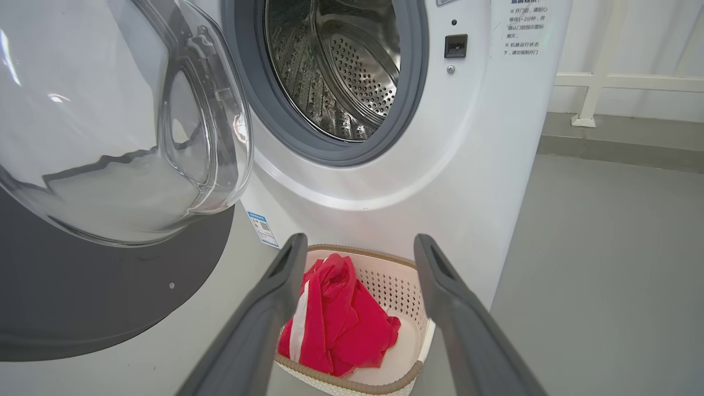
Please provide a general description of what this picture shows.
A gripper is positioned above a light-coloured basket holding red fabric, in front of a white front-loading washing machine with its door open.
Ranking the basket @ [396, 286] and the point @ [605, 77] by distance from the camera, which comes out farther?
point @ [605, 77]
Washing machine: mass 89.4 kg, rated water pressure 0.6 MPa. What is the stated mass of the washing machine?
89.4 kg
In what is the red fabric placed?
The red fabric is in a light-coloured basket with a brown rim.
